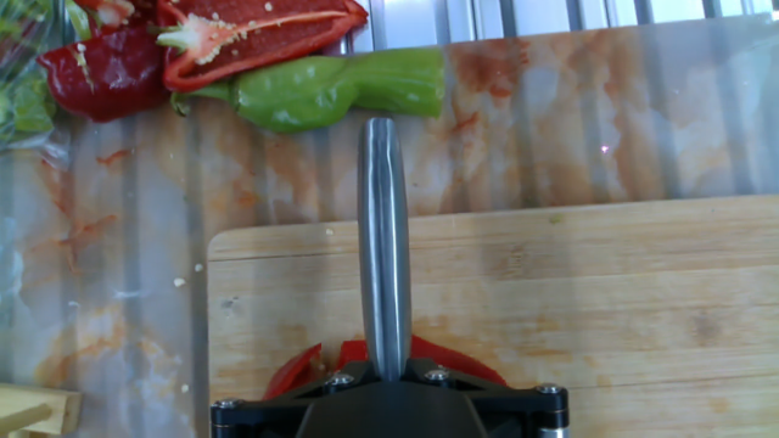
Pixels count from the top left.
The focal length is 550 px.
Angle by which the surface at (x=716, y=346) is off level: 0 deg
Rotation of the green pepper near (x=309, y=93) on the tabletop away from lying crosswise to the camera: 5 deg
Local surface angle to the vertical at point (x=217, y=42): 56 deg
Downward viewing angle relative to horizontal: 81 deg
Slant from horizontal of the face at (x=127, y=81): 43 deg
